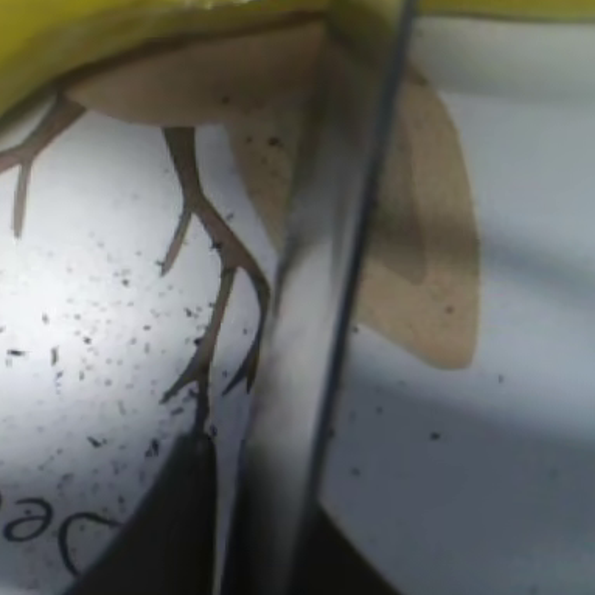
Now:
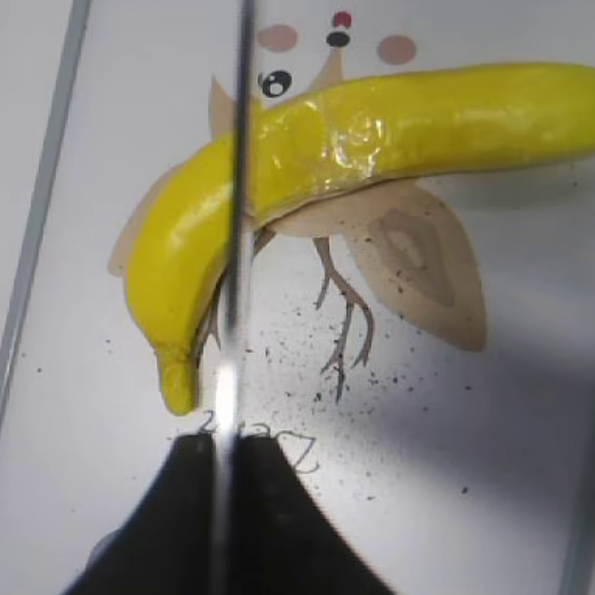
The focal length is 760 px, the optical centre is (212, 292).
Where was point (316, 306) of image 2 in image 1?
[160, 269]
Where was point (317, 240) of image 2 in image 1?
[172, 131]
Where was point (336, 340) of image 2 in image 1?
[197, 339]
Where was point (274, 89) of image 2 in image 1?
out of view
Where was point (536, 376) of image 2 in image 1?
[553, 418]
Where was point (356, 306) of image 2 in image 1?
[241, 274]
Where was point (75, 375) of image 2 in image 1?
out of view
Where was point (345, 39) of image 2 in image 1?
out of view
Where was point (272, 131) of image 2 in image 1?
out of view
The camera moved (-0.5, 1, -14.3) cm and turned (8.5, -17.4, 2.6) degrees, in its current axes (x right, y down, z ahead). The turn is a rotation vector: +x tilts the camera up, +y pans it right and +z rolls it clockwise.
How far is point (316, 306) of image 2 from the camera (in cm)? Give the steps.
Same point in image 1: (160, 269)
Lens distortion: small
With the camera's turn undone = (160, 269) rotated by (-8.5, 17.4, -2.6) degrees = (397, 381)
Disparity in x = 397 - 316 = 81 px
Pixels from centre = 397 - 212 = 185 px
Depth = (focal length × move right - pixels from centre × move ahead) / disparity = (760 × (-0.5) - 185 × (-14.3)) / 81 = (-380 - (-2645.5)) / 81 = 2265.5 / 81 = 28.0 cm
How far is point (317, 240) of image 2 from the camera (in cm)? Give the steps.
Same point in image 1: (172, 131)
Lens distortion: small
With the camera's turn undone = (172, 131) rotated by (-8.5, 17.4, -2.6) degrees = (401, 241)
Disparity in x = 401 - 317 = 84 px
Pixels from centre = 401 - 212 = 189 px
Depth = (focal length × move right - pixels from centre × move ahead) / disparity = (760 × (-0.5) - 189 × (-14.3)) / 84 = (-380 - (-2702.7)) / 84 = 2322.7 / 84 = 27.7 cm
